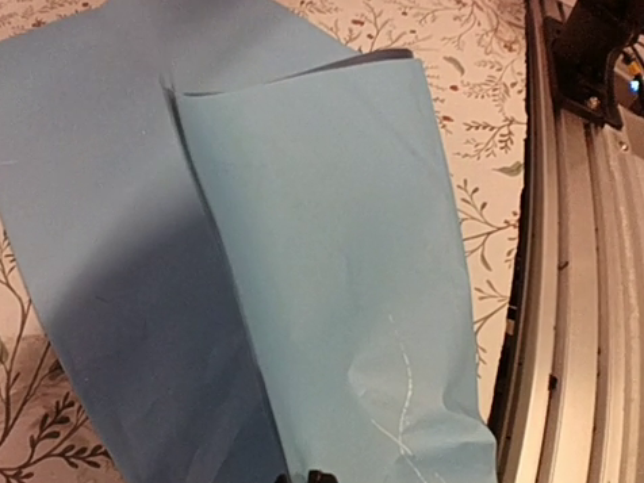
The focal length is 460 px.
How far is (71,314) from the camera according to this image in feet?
0.58

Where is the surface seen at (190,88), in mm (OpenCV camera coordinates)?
(-84, -99, 277)

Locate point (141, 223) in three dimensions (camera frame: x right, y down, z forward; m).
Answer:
(-0.087, -0.009, 0.210)

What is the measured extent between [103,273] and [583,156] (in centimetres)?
32.7

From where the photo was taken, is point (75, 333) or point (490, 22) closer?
point (75, 333)

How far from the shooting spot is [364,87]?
17.1 centimetres

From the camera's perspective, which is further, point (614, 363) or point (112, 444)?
point (614, 363)

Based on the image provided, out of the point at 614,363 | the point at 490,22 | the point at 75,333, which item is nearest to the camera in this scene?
the point at 75,333

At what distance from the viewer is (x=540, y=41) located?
1.354ft

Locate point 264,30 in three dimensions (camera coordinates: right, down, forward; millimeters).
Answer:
(-44, -166, 336)

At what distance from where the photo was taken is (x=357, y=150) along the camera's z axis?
0.15m

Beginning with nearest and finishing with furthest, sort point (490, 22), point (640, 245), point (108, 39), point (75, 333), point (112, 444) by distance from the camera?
point (112, 444)
point (75, 333)
point (640, 245)
point (108, 39)
point (490, 22)

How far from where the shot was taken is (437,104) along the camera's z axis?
1.005ft

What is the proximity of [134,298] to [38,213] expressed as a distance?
0.251 feet

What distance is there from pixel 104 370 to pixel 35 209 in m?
0.10

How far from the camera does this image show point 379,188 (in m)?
0.16

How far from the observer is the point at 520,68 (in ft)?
1.21

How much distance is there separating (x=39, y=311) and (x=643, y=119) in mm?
501

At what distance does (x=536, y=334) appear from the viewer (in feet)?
0.69

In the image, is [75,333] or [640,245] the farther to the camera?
[640,245]

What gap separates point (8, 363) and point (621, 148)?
0.43 meters

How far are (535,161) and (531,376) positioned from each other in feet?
0.52

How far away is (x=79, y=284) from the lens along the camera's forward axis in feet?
0.61
